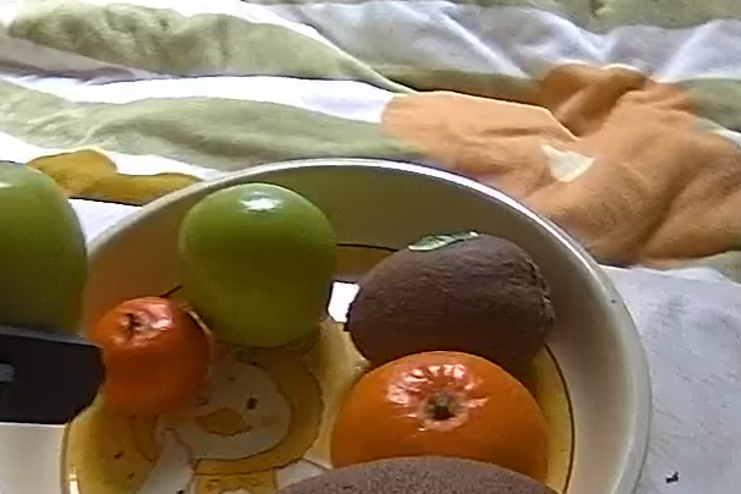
Which direction, left or right, is a sideways-moving arm going if it passes over the large orange at (432, 404) before the green apple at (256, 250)?
left

Were the wrist camera rolled upside down about its lens axis, would the green apple show up to the right or left of the large orange at (432, 404)?
right

Rejecting the object shown lower in the frame, which of the large orange at (432, 404) or the green apple would be chosen?
the green apple

If the image is covered over from the bottom upward, is the green apple hidden before the large orange at (432, 404)?
no

